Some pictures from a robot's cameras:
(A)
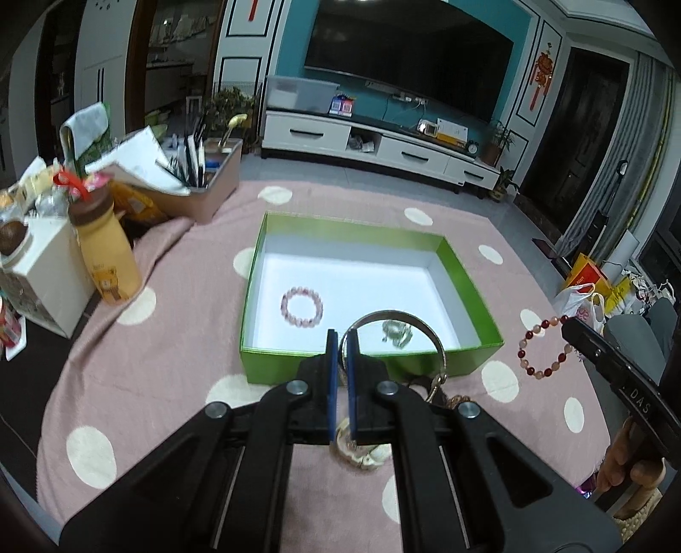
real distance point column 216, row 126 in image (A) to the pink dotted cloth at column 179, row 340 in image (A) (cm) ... 185
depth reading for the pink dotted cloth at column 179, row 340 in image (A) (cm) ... 25
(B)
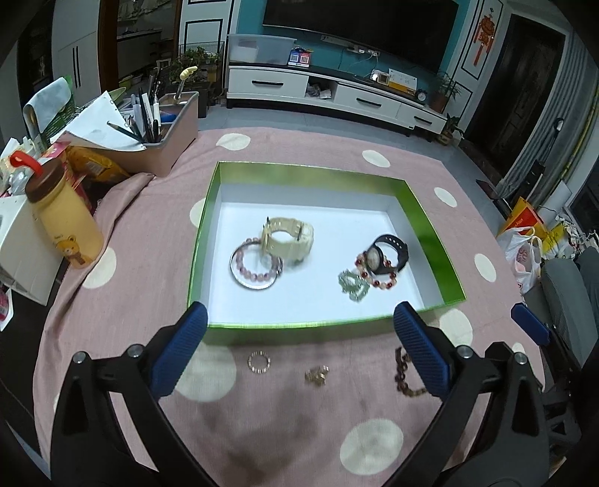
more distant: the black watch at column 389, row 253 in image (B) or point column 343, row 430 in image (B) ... black watch at column 389, row 253 in image (B)
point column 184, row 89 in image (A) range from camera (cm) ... 248
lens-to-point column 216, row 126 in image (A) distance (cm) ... 154
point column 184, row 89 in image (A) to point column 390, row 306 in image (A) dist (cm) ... 400
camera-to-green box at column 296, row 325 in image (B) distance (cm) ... 16
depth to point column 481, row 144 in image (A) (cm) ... 204
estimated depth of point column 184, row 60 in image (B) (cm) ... 119
